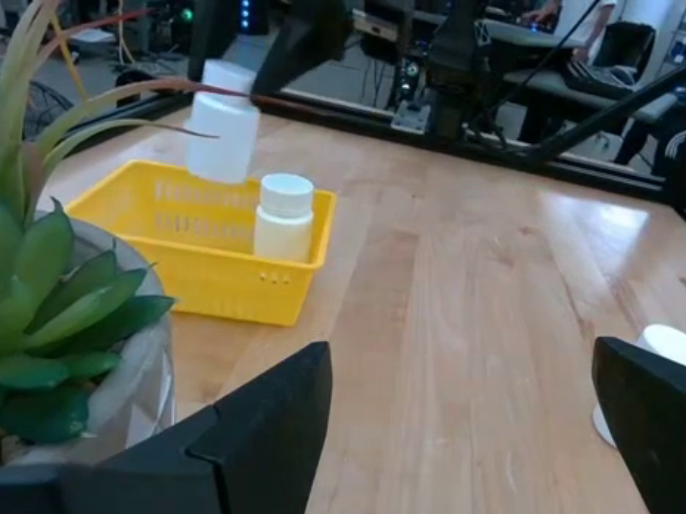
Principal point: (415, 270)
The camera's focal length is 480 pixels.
Where does the white bottle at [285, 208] lie, in centimetres, relative to the point between the gripper's closed fingertips? Use camera axes x right, y down, z forward. (-9.8, -6.1, 21.4)
